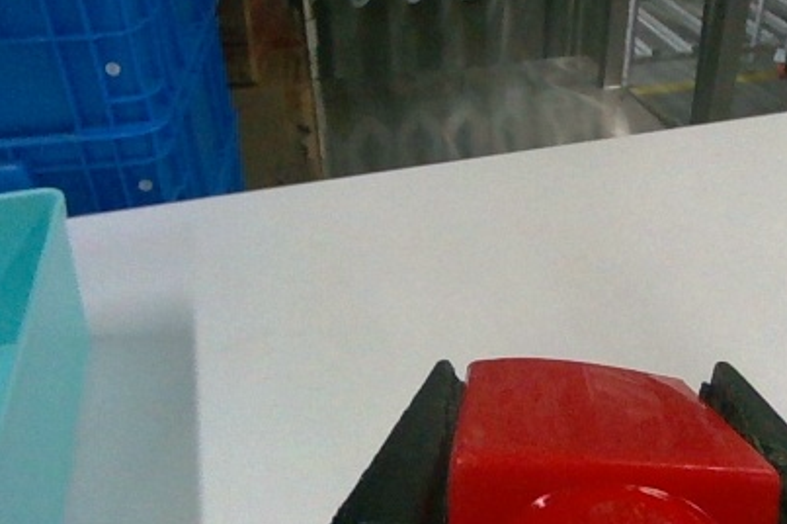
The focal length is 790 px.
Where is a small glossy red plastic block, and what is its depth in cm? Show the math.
Location: (616, 513)
Endpoints: (450, 512), (778, 512)
Size in pixels = 778 − 450 = 328 px
Real size ≈ 3.2 cm
Depth = focal length × real size / size in pixels = 790 × 3.2 / 328 = 7.7 cm
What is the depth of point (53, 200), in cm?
45.2
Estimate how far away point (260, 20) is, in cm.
112.3
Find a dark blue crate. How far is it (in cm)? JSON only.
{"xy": [16, 34], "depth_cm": 60.1}
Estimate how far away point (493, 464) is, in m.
0.07
